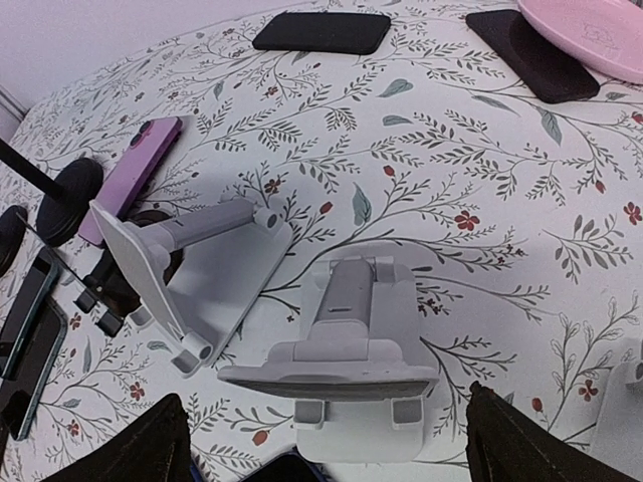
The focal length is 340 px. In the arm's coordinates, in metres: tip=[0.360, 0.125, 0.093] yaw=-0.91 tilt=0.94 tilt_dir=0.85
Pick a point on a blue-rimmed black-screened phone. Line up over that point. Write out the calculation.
Blue-rimmed black-screened phone: pixel (43, 273)
Spot straight below the gripper: (368, 407)
Gap right in the image: about -0.307 m
Gap up in the image: about 0.101 m
Image right, in the arm's axes = (cos(yaw), sin(yaw)) = (cos(-0.91), sin(-0.91)) = (0.614, -0.790)
Image up, in the arm's axes = (-sin(yaw), cos(yaw)) = (0.790, 0.614)
Move = gap right * image right + gap up * image up = -0.307 * (0.614, -0.790) + 0.101 * (0.790, 0.614) = (-0.109, 0.305) m
Target = tip + move = (0.360, 0.125) + (-0.109, 0.305) = (0.251, 0.430) m
Distance to move = sqrt((-0.109)^2 + 0.305^2) = 0.324 m
Lined up before moving (within 0.02 m)? 0.324 >= 0.02, so no
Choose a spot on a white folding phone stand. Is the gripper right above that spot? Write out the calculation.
White folding phone stand: pixel (235, 241)
Spot straight below the gripper: (368, 407)
Gap right in the image: about -0.082 m
Gap up in the image: about 0.108 m
Image right, in the arm's axes = (cos(yaw), sin(yaw)) = (cos(-0.91), sin(-0.91)) = (0.614, -0.790)
Image up, in the arm's axes = (-sin(yaw), cos(yaw)) = (0.790, 0.614)
Move = gap right * image right + gap up * image up = -0.082 * (0.614, -0.790) + 0.108 * (0.790, 0.614) = (0.035, 0.131) m
Target = tip + move = (0.360, 0.125) + (0.035, 0.131) = (0.395, 0.256) m
Distance to move = sqrt(0.035^2 + 0.131^2) = 0.136 m
Lined up (within 0.02 m)? 0.136 >= 0.02, so no
